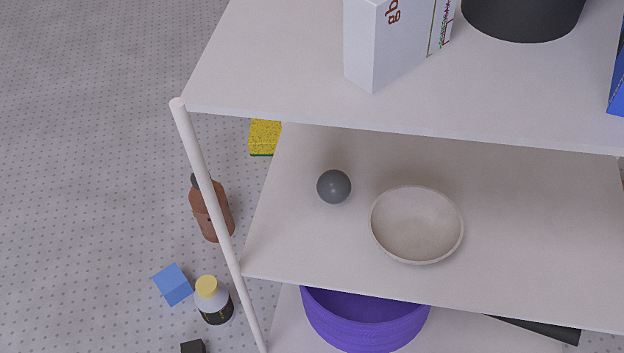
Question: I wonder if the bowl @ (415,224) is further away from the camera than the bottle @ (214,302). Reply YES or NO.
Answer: NO.

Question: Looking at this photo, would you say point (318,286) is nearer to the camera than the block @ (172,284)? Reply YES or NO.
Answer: YES.

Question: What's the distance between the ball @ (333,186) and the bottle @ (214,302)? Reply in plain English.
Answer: The segment joining the ball @ (333,186) and the bottle @ (214,302) has a length of 10.7 inches.

